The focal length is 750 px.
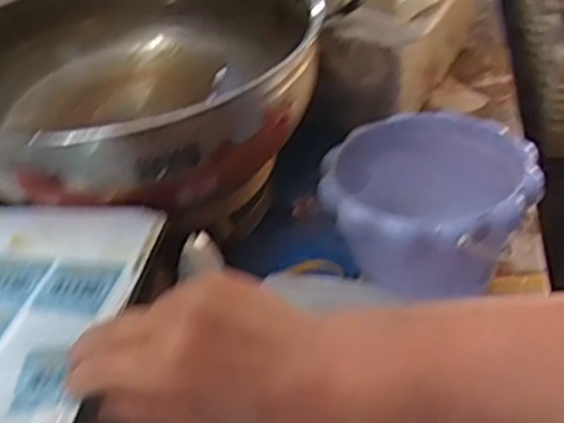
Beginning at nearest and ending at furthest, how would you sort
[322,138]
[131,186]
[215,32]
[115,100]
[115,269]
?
1. [115,269]
2. [131,186]
3. [115,100]
4. [215,32]
5. [322,138]

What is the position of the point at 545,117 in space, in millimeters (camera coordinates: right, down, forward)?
(442, -157, 1266)

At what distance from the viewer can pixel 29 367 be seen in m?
0.418

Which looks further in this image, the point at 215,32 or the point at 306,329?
the point at 215,32

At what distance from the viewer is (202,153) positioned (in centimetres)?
52.0

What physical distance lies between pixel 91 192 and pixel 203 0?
270 mm

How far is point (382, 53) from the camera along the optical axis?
0.689 metres

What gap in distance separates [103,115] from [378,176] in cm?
23.6

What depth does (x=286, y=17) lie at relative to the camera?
665 millimetres

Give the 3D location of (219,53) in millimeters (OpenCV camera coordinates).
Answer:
(-59, -149, 702)

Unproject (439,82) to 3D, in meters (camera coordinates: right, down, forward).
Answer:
(0.182, -0.149, 0.867)

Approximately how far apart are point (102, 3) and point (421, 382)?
497 mm

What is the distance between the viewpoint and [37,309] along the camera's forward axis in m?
0.452

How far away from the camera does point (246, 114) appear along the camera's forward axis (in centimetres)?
52.3

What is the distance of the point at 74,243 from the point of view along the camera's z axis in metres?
0.497

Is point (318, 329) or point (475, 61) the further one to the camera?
point (475, 61)

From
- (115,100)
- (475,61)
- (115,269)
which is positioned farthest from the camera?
(475,61)

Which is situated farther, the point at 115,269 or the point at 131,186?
the point at 131,186

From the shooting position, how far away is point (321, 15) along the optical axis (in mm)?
590

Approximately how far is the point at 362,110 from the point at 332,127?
0.150 feet

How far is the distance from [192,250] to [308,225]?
0.164 m

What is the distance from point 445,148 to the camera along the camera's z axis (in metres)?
0.609

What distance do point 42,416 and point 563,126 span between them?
1.048 meters
